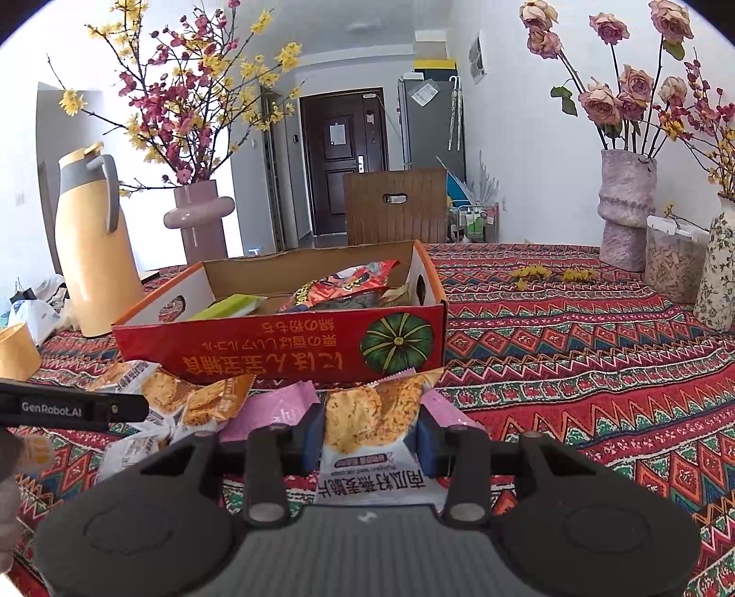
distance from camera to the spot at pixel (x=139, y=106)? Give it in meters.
0.341 meters.
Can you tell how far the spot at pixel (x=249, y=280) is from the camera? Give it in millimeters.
Maybe 485 millimeters.
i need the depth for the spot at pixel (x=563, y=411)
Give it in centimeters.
Estimated at 23.0 centimeters.
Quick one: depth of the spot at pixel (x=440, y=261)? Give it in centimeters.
I'd estimate 60.7 centimeters.
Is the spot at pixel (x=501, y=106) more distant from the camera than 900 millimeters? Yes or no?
yes
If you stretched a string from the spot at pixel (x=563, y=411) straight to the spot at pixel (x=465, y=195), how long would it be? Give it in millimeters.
My estimate is 2213 millimeters.
